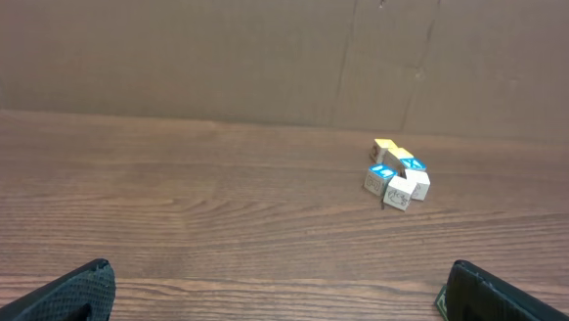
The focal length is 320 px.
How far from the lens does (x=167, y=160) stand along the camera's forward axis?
463 mm

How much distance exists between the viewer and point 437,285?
1.021 feet

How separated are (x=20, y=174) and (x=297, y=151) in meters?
0.387

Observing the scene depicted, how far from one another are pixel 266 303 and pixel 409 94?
49.8 cm

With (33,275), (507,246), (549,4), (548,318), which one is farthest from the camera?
(549,4)

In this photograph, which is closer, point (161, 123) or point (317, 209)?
point (317, 209)

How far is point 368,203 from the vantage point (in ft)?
1.374

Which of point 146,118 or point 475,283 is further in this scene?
point 146,118

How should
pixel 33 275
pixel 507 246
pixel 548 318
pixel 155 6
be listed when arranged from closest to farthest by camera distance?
1. pixel 548 318
2. pixel 33 275
3. pixel 507 246
4. pixel 155 6

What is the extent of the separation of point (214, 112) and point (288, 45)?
0.610ft

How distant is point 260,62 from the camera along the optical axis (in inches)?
22.50

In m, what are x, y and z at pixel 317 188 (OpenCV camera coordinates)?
(0.045, 0.038, 0.437)

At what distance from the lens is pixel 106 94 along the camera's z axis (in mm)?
581

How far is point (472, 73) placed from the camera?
1.996 feet

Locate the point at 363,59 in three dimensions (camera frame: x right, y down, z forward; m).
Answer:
(0.142, -0.183, 0.581)

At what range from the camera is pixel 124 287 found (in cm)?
27.2

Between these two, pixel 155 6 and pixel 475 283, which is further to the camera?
pixel 155 6

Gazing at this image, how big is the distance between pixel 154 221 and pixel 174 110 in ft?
1.025

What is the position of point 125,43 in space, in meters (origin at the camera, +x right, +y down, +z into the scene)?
(-0.275, -0.202, 0.542)

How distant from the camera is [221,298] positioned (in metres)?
0.273

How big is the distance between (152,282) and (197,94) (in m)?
0.392

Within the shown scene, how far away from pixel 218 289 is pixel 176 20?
0.447 m

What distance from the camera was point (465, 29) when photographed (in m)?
0.569
